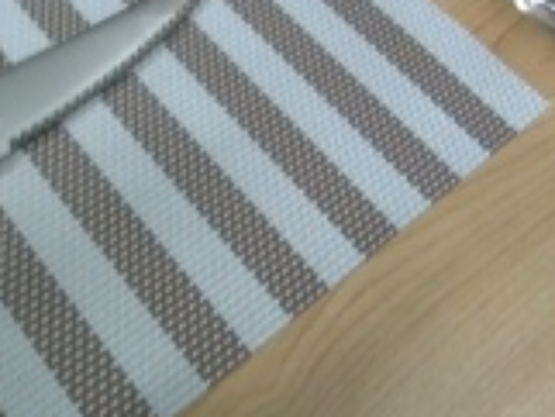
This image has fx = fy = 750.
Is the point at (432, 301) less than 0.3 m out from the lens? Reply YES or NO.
YES
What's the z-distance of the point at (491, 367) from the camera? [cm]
16.7 cm
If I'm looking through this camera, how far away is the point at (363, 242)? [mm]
173 mm
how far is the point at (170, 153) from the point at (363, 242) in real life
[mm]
48 mm
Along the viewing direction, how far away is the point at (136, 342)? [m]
0.151 m
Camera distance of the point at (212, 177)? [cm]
17.2 cm
